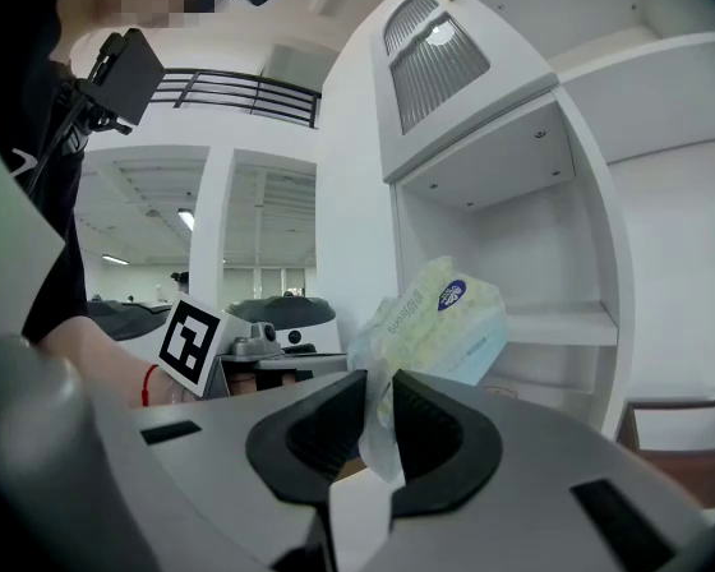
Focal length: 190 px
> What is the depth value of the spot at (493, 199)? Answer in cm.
about 32.6 centimetres
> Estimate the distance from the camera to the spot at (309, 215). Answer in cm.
about 310.1 centimetres
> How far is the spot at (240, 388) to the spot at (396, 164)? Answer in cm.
about 35.6 centimetres
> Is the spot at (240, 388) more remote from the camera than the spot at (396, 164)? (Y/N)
N
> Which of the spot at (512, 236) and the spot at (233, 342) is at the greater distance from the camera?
the spot at (512, 236)
